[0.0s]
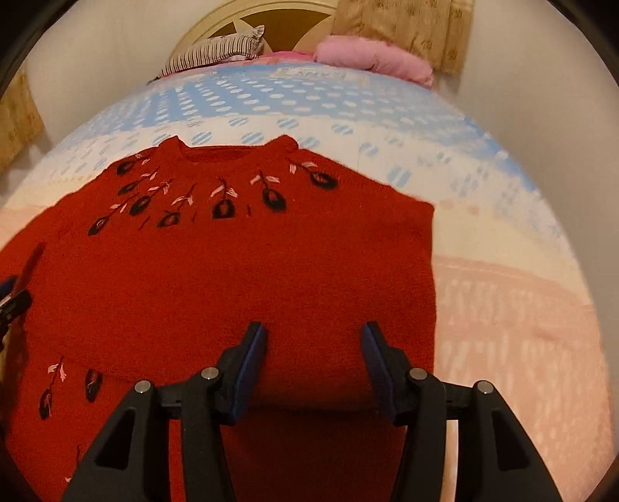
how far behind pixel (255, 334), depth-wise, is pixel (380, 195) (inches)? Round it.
4 inches.
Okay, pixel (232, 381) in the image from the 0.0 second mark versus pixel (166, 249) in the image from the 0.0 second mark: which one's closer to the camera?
Pixel (232, 381) in the image from the 0.0 second mark.
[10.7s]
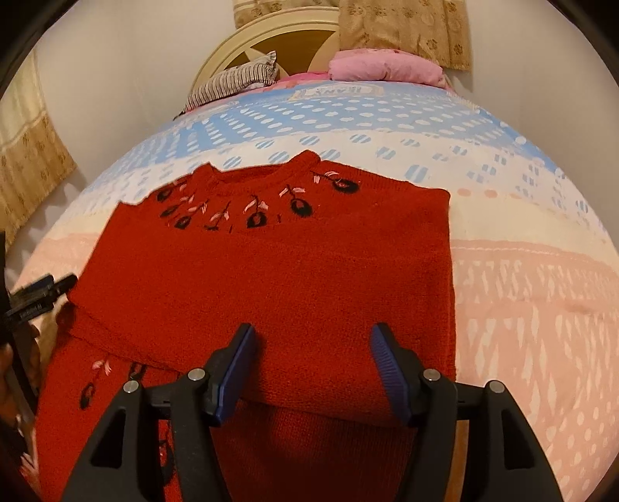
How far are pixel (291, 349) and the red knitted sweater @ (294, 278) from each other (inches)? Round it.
2 inches.
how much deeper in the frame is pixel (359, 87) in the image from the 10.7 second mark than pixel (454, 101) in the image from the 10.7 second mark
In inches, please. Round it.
6 inches.
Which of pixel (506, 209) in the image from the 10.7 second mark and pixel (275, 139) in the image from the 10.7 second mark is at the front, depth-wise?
Pixel (506, 209) in the image from the 10.7 second mark.
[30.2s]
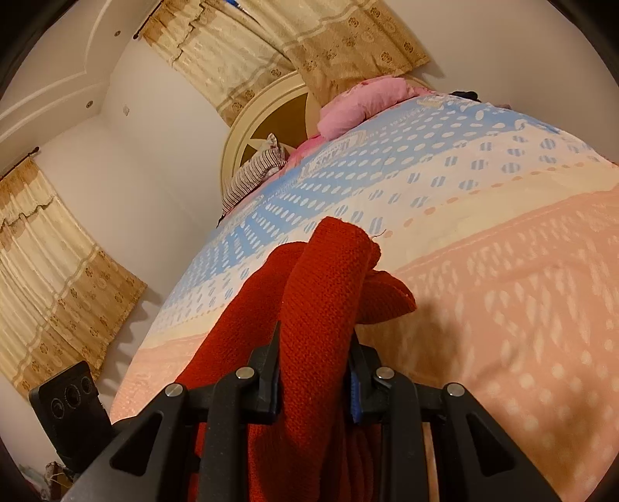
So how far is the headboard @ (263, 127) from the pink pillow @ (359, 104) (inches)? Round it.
35 inches.
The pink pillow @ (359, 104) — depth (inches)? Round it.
37 inches.
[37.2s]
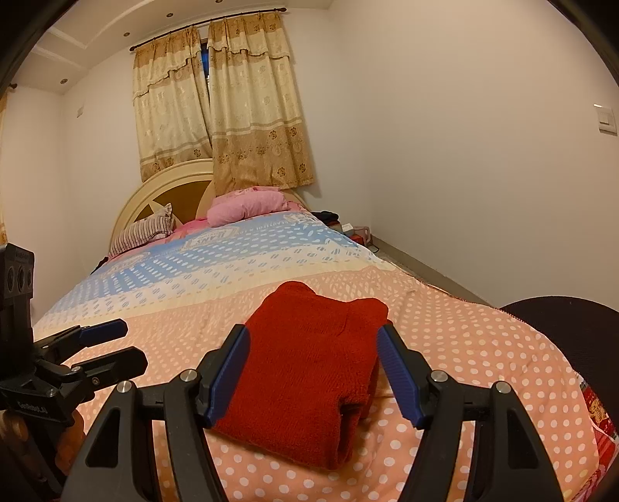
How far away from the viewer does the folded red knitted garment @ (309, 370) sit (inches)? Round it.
9 inches.
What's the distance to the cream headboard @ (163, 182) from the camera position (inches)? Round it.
66 inches.
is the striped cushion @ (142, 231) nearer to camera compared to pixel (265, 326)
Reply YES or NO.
NO.
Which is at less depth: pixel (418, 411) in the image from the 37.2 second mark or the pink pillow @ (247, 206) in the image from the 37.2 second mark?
Pixel (418, 411) in the image from the 37.2 second mark.
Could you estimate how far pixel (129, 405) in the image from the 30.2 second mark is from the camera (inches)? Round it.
20 inches.
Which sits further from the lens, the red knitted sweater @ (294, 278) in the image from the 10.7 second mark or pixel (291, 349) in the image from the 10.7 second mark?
The red knitted sweater @ (294, 278) in the image from the 10.7 second mark.
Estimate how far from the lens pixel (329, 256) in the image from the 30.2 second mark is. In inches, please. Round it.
4 inches.
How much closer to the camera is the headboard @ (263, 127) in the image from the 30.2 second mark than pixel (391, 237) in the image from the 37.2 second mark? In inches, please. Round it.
17 inches.
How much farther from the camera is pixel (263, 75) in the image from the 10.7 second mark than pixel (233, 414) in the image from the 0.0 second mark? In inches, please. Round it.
39 inches.
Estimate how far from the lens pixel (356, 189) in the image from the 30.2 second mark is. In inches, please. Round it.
18 inches.
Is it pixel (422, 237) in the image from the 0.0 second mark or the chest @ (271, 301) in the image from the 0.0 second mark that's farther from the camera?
Pixel (422, 237) in the image from the 0.0 second mark.
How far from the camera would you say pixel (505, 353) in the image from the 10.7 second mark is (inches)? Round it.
4 inches.
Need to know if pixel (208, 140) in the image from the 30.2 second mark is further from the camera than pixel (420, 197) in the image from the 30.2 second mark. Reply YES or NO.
YES.
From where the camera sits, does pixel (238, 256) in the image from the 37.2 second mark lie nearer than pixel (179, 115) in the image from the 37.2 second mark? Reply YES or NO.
YES.
